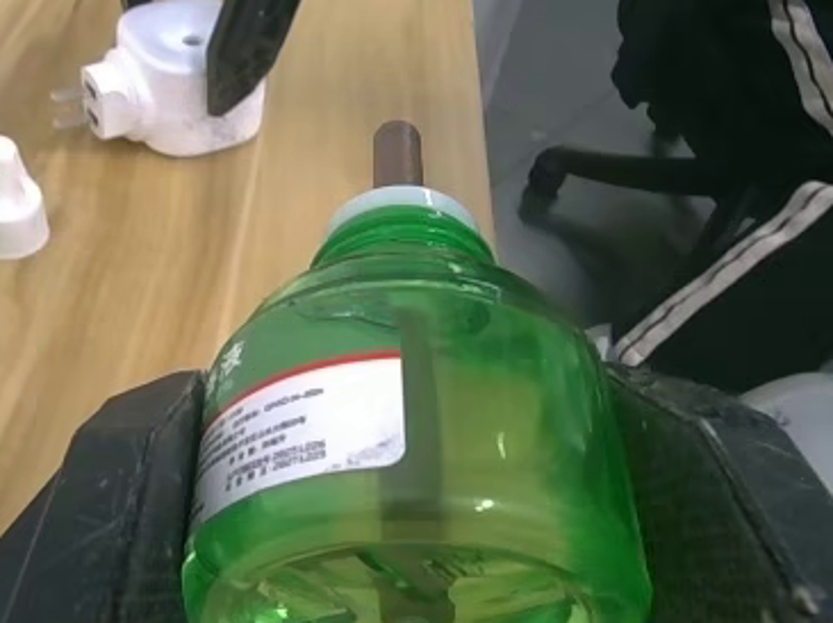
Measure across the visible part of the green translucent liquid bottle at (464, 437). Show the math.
True span ≈ 3.8 cm
Endpoints: (196, 491), (609, 408)
Span in pixels = √((609 - 196)² + (491 - 408)²) = 421 px
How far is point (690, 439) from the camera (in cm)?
7.3
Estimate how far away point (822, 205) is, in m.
0.848
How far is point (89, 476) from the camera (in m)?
0.072
